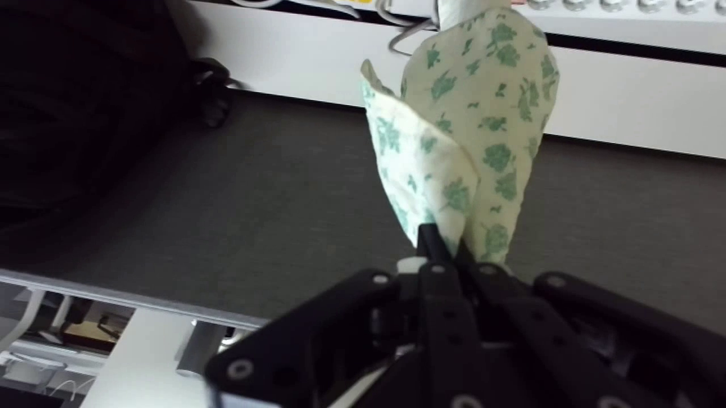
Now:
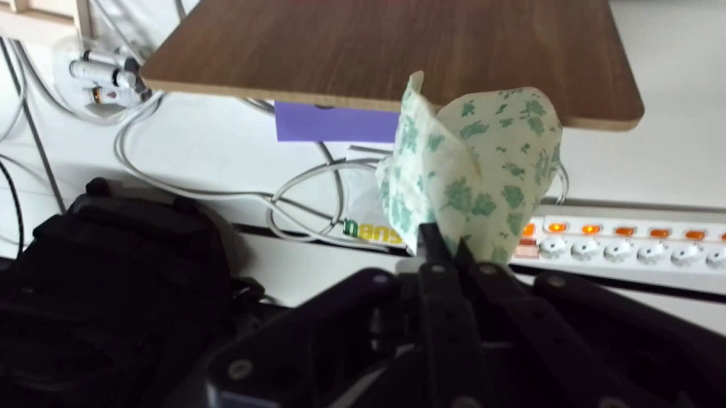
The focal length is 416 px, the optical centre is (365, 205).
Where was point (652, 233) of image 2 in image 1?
out of view
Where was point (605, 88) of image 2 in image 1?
out of view
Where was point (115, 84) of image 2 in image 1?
out of view
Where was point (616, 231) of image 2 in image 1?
out of view
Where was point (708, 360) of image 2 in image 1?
on the gripper
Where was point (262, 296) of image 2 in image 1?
[227, 79]
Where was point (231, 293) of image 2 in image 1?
[194, 77]
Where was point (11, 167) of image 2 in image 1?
out of view
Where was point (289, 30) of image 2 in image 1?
out of view
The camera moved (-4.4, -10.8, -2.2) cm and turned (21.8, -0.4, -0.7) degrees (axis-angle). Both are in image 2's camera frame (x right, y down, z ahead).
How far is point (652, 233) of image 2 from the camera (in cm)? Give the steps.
Match in image 1: out of view, so can't triangulate
Estimated depth: about 55.5 cm
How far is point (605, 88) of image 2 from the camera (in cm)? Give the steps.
Match in image 1: out of view, so can't triangulate
Estimated depth: about 31.4 cm
